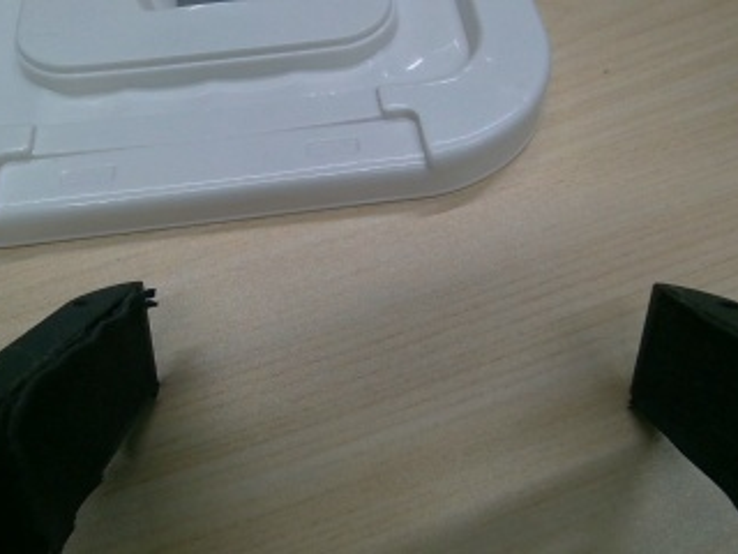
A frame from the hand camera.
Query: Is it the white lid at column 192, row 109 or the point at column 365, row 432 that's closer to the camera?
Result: The point at column 365, row 432.
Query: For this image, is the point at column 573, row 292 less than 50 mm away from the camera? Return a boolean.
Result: False
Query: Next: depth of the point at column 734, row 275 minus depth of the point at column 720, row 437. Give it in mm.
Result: Roughly 38 mm.
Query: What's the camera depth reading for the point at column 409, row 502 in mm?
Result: Roughly 87 mm.
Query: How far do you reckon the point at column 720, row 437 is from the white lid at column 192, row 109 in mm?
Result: Roughly 121 mm.
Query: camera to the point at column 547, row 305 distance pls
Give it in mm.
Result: Roughly 104 mm.
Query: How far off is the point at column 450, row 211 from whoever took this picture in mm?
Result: Roughly 114 mm.
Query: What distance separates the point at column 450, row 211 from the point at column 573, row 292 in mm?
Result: Roughly 31 mm.
